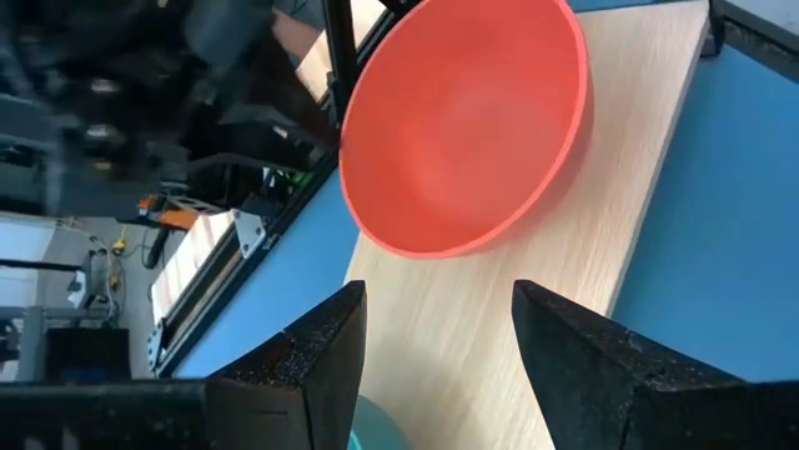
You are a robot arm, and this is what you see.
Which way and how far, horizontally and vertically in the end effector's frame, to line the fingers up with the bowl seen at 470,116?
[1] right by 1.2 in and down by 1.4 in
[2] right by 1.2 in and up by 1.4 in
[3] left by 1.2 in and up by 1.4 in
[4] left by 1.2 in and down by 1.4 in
2
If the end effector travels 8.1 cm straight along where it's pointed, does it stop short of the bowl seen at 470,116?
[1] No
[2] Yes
2
